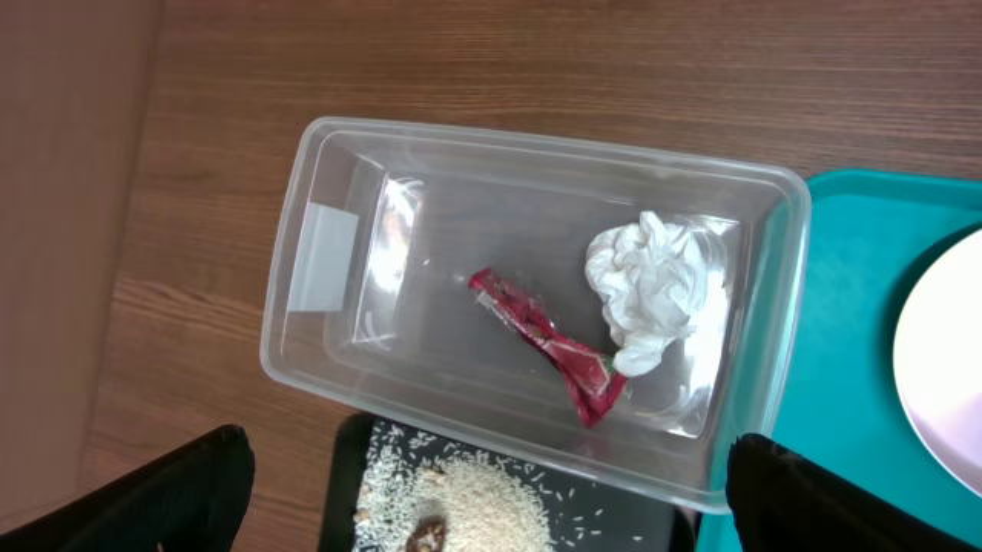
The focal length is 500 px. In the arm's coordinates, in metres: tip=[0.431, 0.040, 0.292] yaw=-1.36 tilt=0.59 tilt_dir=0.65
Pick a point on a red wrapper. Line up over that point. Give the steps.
Red wrapper: at (594, 384)
Where the gripper would land: (594, 352)
Gap right in the image ≈ -0.001 m
Gap up in the image ≈ -0.022 m
Image right, in the arm's axes = (cos(yaw), sin(yaw)) = (cos(-1.36), sin(-1.36)) = (0.209, -0.978)
Image up, in the arm's axes = (-sin(yaw), cos(yaw)) = (0.978, 0.209)
Move = gap right × image right + gap up × image up = -0.001 × (0.209, -0.978) + (-0.022) × (0.978, 0.209) = (-0.022, -0.004) m
New position = tip + move = (0.431, 0.040) + (-0.022, -0.004) = (0.409, 0.036) m
Length of the move = √((-0.022)² + (-0.004)²) = 0.022 m
Already lined up (within 0.02 m)? 0.022 ≥ 0.02, so no
